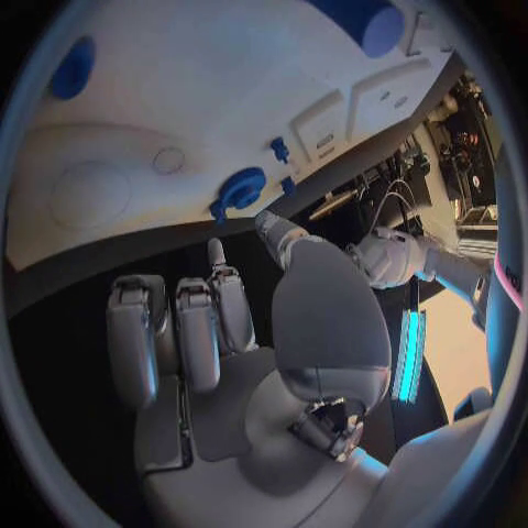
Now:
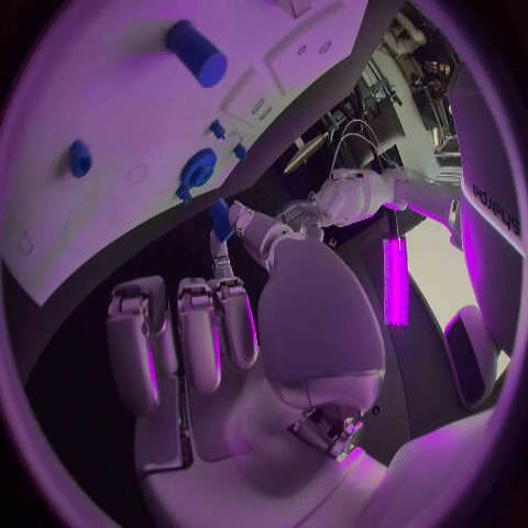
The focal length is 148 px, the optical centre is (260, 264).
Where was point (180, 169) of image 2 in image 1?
[222, 182]
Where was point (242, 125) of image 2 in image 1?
[301, 156]
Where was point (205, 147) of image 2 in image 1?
[257, 166]
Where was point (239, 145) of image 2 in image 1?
[289, 178]
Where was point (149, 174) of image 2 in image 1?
[184, 169]
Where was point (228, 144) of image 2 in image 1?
[281, 172]
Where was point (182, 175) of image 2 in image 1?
[222, 189]
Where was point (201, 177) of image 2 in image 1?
[245, 199]
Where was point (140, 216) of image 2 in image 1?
[160, 218]
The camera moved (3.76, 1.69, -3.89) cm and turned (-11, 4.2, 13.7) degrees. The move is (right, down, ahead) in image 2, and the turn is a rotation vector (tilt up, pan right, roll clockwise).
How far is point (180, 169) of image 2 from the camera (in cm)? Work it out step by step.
In image 1: (222, 182)
Lens distortion: too large to triangulate
Depth ≈ 16.9 cm
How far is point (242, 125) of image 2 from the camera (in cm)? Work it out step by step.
In image 1: (301, 156)
Lens distortion: too large to triangulate
Depth ≈ 19.4 cm
